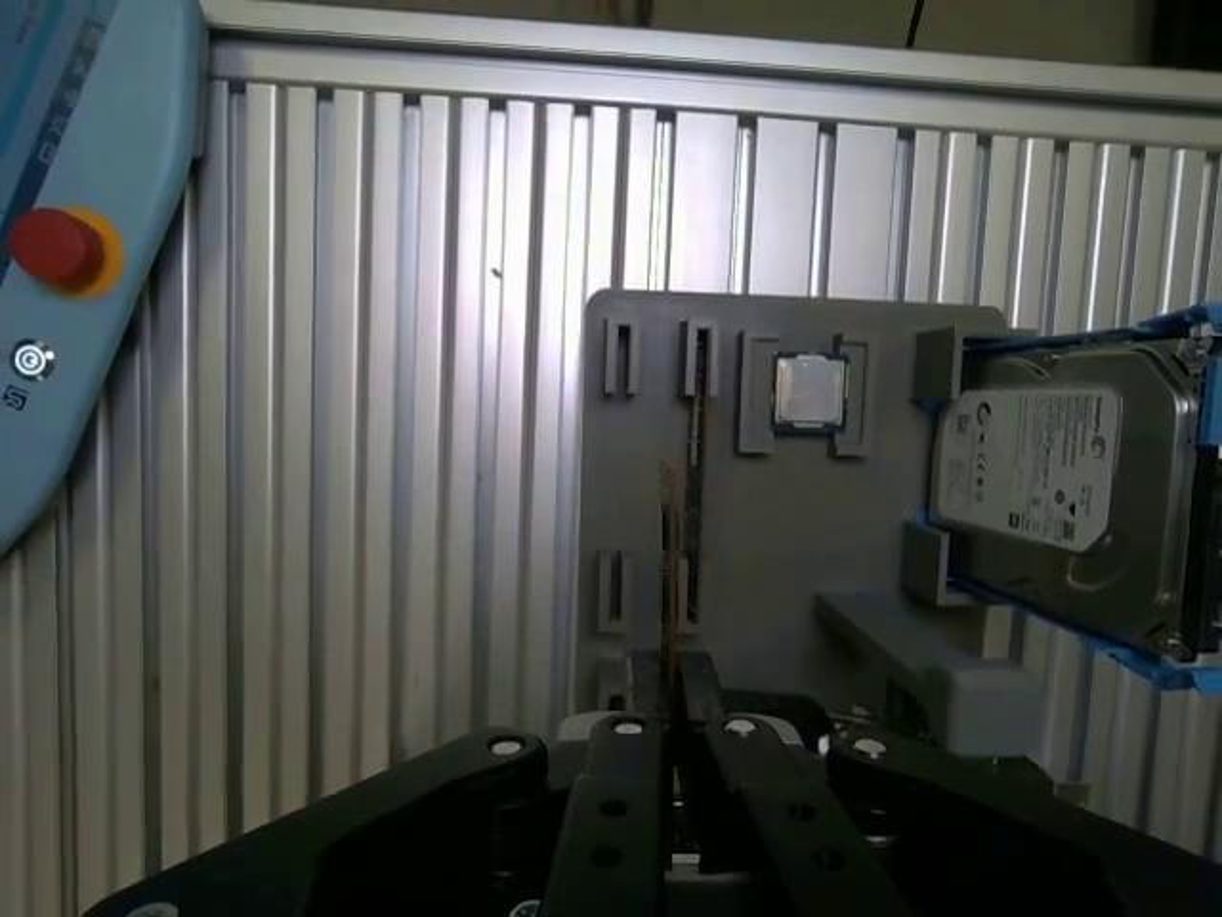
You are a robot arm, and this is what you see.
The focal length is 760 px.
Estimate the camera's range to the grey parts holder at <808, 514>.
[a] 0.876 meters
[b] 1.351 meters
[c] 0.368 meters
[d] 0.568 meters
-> c
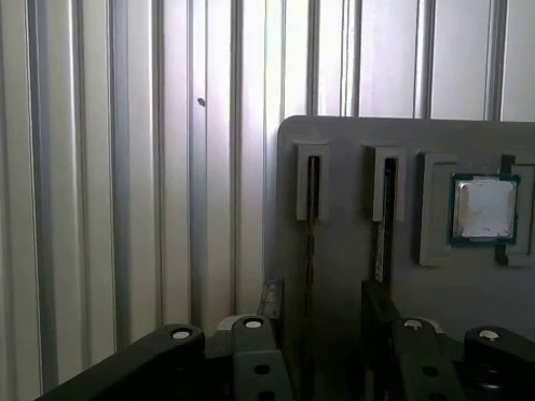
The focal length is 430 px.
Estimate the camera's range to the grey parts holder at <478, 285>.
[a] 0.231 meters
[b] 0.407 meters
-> a
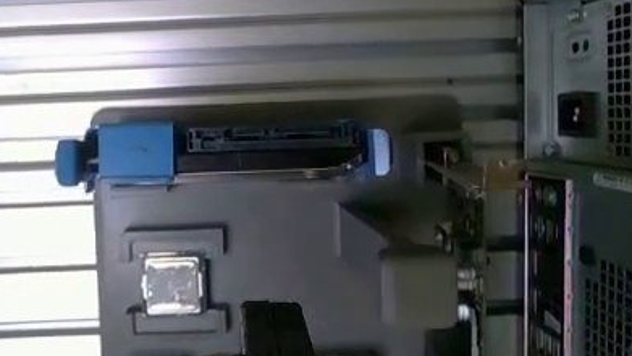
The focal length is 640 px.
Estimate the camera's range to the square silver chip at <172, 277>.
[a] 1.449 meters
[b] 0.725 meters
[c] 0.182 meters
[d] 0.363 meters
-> d
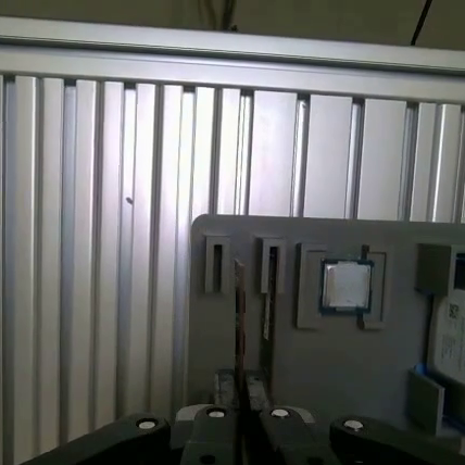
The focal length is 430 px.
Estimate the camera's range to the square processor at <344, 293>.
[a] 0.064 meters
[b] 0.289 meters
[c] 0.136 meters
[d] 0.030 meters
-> b
